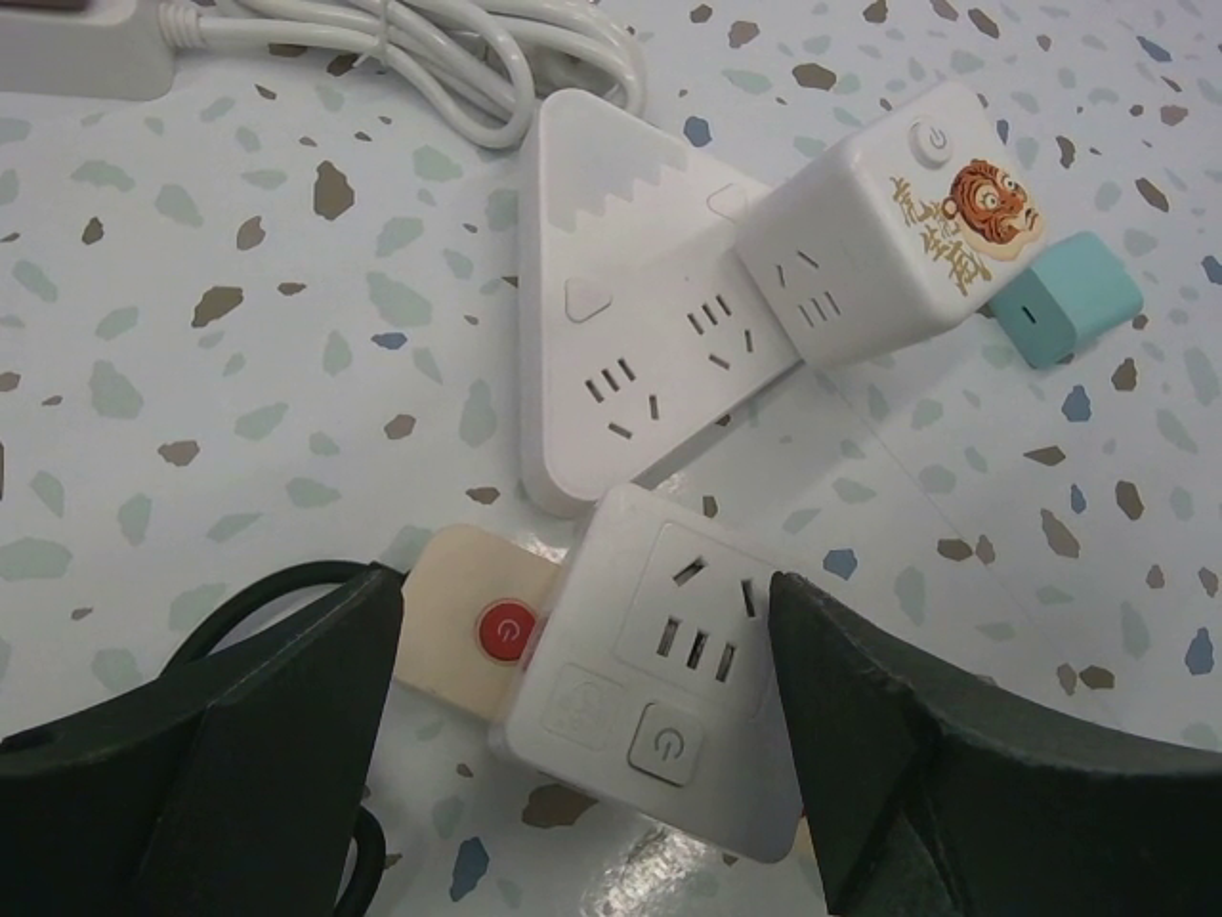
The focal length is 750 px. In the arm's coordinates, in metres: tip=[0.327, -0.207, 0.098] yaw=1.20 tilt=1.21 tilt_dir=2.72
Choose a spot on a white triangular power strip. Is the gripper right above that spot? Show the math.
White triangular power strip: at (652, 335)
Where the gripper would land: (582, 587)
Gap right in the image: about 0.026 m
Gap up in the image: about 0.091 m
Image right, in the arm's axes = (cos(yaw), sin(yaw)) = (cos(1.20), sin(1.20)) = (0.362, 0.932)
Image up, in the arm's axes = (-sin(yaw), cos(yaw)) = (-0.932, 0.362)
Move = gap right * image right + gap up * image up = 0.026 * (0.362, 0.932) + 0.091 * (-0.932, 0.362) = (-0.075, 0.057) m
New position = tip + move = (0.327, -0.207) + (-0.075, 0.057) = (0.252, -0.150) m
Distance to move = sqrt((-0.075)^2 + 0.057^2) = 0.094 m
Lined up (within 0.02 m)? 0.094 >= 0.02, so no
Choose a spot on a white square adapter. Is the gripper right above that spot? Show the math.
White square adapter: at (642, 702)
Where the gripper would land: (582, 587)
Gap right in the image: about 0.011 m
Gap up in the image: about -0.021 m
Image right, in the arm's axes = (cos(yaw), sin(yaw)) = (cos(1.20), sin(1.20)) = (0.362, 0.932)
Image up, in the arm's axes = (-sin(yaw), cos(yaw)) = (-0.932, 0.362)
Move = gap right * image right + gap up * image up = 0.011 * (0.362, 0.932) + (-0.021) * (-0.932, 0.362) = (0.024, 0.003) m
New position = tip + move = (0.327, -0.207) + (0.024, 0.003) = (0.351, -0.204) m
Distance to move = sqrt(0.024^2 + 0.003^2) = 0.024 m
Lined up (within 0.02 m)? 0.024 >= 0.02, so no
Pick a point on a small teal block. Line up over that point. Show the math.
Small teal block: at (1075, 291)
Where the gripper would land: (582, 587)
Gap right in the image: about 0.197 m
Gap up in the image: about 0.137 m
Image right, in the arm's axes = (cos(yaw), sin(yaw)) = (cos(1.20), sin(1.20)) = (0.362, 0.932)
Image up, in the arm's axes = (-sin(yaw), cos(yaw)) = (-0.932, 0.362)
Move = gap right * image right + gap up * image up = 0.197 * (0.362, 0.932) + 0.137 * (-0.932, 0.362) = (-0.056, 0.233) m
New position = tip + move = (0.327, -0.207) + (-0.056, 0.233) = (0.271, 0.026) m
Distance to move = sqrt((-0.056)^2 + 0.233^2) = 0.240 m
Lined up already (within 0.02 m)? 0.240 >= 0.02, so no
